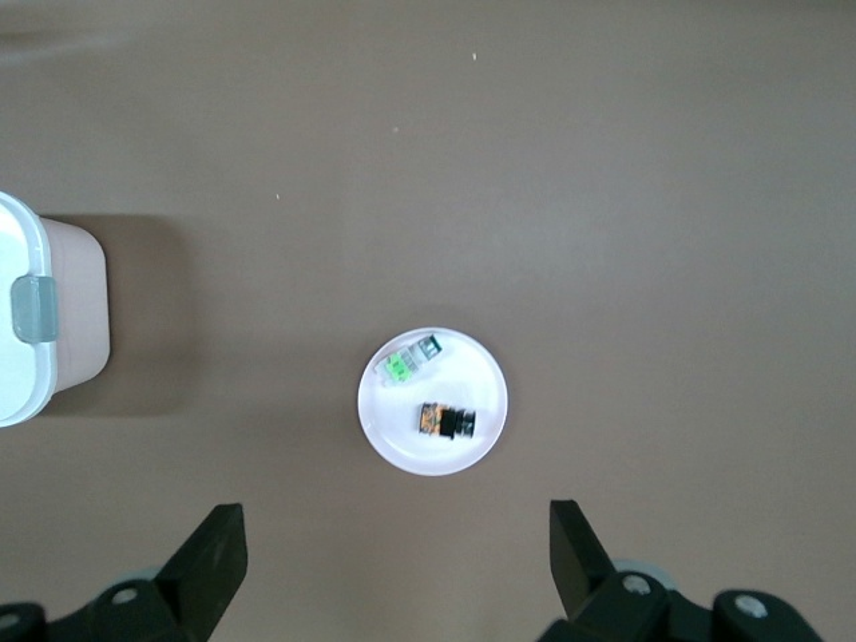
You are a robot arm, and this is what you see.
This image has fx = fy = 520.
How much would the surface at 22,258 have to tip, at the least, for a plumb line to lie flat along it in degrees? 86
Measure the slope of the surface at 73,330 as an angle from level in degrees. 79
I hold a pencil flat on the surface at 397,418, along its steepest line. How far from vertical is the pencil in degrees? 88
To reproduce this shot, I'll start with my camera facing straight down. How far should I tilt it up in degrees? 5
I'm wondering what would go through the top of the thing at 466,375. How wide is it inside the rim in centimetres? 17
